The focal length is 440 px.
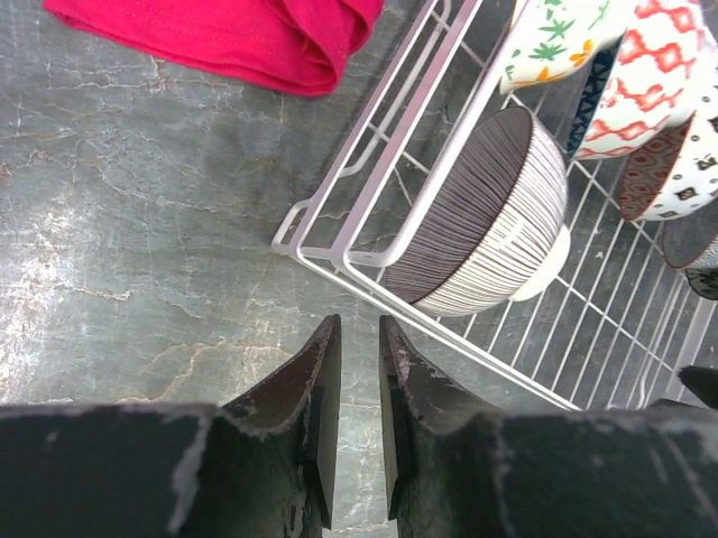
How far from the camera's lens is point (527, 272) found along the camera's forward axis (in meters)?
0.19

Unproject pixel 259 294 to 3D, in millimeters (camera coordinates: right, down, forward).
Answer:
(-65, 16, 270)

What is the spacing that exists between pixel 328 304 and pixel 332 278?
0.06 metres

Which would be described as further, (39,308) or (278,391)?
(39,308)

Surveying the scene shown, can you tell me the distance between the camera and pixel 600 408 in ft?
1.46

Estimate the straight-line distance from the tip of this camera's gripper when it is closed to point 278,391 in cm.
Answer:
6.7

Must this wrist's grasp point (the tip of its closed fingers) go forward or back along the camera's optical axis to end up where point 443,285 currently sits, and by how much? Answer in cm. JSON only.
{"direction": "forward", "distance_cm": 3.0}

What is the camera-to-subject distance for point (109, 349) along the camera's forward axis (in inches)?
9.19

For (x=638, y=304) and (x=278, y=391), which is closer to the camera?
(x=278, y=391)

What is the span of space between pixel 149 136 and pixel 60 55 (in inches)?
2.06

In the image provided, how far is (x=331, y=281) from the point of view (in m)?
0.29

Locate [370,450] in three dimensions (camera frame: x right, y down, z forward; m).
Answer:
(0.003, 0.132, 0.317)

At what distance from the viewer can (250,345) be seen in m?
0.27

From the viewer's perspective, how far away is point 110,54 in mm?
223

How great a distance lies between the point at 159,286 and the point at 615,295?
418 mm

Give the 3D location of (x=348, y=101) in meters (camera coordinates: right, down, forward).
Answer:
(-0.012, -0.110, 0.287)

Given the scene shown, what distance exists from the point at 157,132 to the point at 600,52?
25.6cm

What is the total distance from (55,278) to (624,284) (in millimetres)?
480

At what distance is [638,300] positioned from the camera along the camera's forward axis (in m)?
0.46

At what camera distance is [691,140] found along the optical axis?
26.4cm

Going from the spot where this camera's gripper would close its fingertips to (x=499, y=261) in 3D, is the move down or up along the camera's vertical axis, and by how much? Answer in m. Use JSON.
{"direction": "up", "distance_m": 0.022}

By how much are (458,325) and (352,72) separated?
7.94 inches

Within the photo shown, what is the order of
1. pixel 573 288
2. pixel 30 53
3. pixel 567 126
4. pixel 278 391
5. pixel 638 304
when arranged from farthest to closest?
pixel 638 304 > pixel 573 288 > pixel 567 126 > pixel 30 53 > pixel 278 391

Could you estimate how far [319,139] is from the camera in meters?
0.28

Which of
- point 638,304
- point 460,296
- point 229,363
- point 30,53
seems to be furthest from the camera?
point 638,304

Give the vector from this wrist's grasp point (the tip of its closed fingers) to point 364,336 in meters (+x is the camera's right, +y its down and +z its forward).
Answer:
(0.001, 0.029, 0.158)

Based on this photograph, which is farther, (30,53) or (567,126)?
(567,126)
